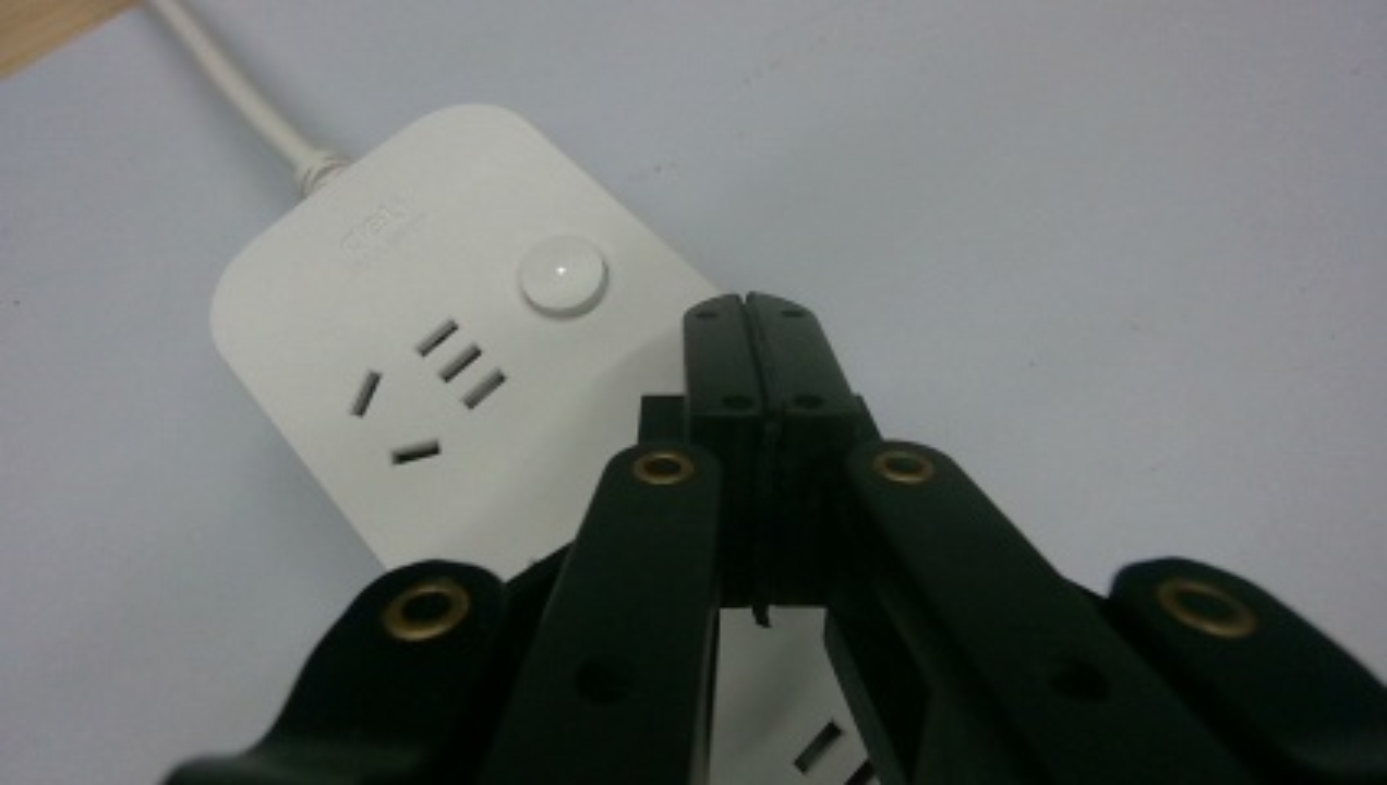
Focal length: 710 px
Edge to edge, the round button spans 1.4cm.
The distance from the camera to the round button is 11.9cm.
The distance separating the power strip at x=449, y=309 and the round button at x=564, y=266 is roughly 2.1cm.
